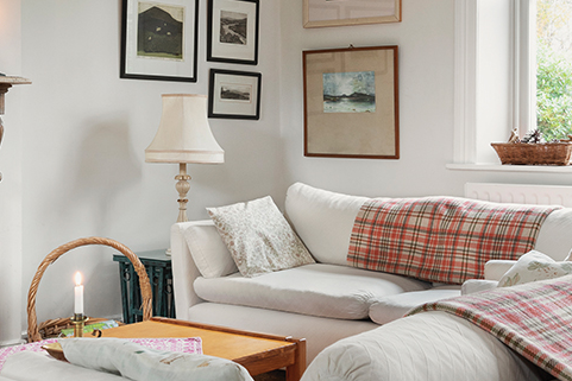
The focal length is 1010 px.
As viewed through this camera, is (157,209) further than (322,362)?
Yes

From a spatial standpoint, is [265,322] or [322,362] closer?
[322,362]

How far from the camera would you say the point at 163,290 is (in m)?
5.01

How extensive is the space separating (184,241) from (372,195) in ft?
5.26

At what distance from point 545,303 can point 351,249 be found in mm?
2896

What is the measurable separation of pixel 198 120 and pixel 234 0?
1.14 metres

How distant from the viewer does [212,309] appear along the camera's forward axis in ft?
15.1

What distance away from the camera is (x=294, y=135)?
6235 millimetres

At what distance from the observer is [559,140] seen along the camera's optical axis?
5.44 m

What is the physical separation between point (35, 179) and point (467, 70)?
2.37 meters

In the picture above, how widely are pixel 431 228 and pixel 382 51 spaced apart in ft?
5.04

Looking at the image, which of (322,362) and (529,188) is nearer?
(322,362)

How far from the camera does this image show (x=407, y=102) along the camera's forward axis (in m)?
5.81

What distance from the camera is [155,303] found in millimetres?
5038

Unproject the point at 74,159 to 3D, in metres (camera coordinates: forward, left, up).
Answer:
(5.00, 1.06, 0.16)

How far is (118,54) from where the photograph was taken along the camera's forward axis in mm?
5216

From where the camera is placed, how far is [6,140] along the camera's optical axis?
4.44 m

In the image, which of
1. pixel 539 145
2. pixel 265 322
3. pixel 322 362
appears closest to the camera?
pixel 322 362

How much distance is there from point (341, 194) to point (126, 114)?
1.28 metres

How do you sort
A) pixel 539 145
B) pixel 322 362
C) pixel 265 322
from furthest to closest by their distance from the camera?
1. pixel 539 145
2. pixel 265 322
3. pixel 322 362

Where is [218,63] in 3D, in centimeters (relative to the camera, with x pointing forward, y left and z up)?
(584, 39, 73)

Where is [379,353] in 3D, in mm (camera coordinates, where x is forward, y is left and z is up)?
(1523, -140, -245)

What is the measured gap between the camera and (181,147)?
4971mm
